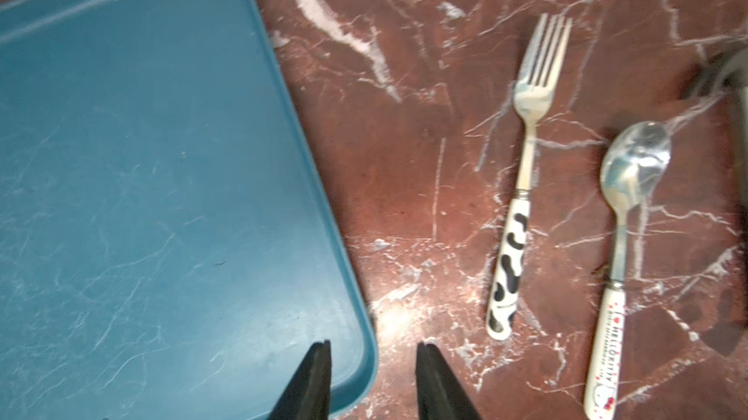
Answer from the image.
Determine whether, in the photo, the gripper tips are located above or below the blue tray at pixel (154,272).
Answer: Below.
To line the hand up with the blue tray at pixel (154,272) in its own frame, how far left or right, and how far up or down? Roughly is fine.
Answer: 13 centimetres to the left; 3 centimetres down.
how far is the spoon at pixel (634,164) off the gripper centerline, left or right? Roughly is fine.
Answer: 15 centimetres to the right.
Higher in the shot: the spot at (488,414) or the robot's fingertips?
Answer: The robot's fingertips.
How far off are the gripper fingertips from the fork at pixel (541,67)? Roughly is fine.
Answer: Roughly 18 centimetres.
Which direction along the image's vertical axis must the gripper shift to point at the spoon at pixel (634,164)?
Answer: Up.
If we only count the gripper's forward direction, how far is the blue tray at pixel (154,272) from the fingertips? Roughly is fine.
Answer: Roughly 7 centimetres.
